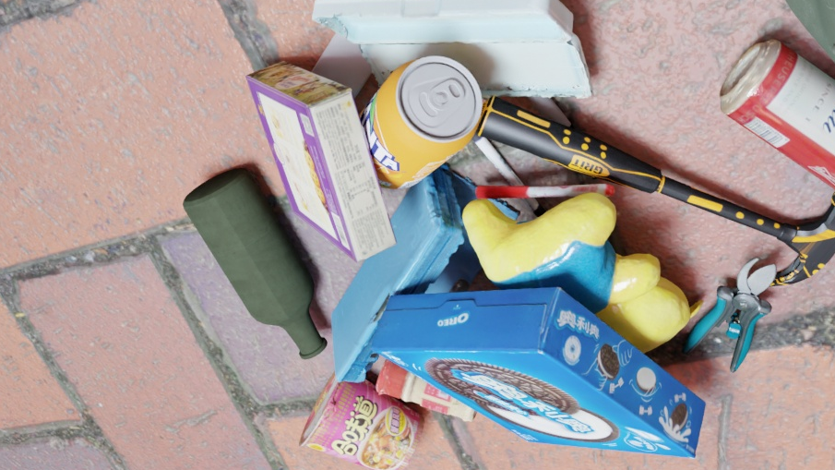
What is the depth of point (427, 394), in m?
0.870
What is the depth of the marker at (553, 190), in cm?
71.6
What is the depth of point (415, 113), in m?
0.649
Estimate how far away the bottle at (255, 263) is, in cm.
85.2
